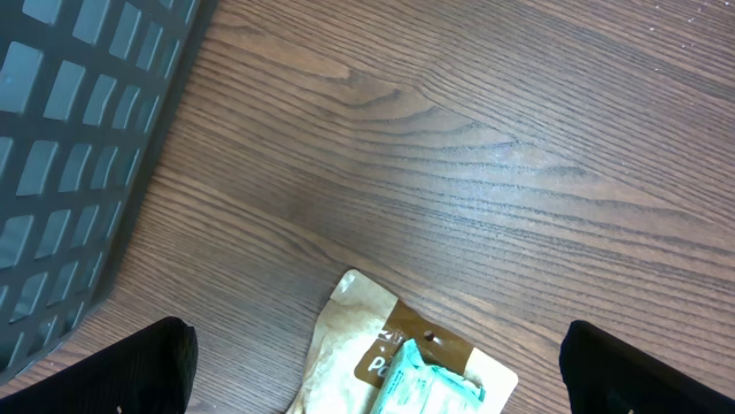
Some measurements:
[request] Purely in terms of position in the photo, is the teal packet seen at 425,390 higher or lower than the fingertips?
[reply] lower
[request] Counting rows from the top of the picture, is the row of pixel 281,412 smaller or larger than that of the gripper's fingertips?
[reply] larger
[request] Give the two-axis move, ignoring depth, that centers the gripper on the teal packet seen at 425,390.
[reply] 3.7 cm to the right and 14.6 cm down
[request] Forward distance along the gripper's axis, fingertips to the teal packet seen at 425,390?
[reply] 9.9 cm
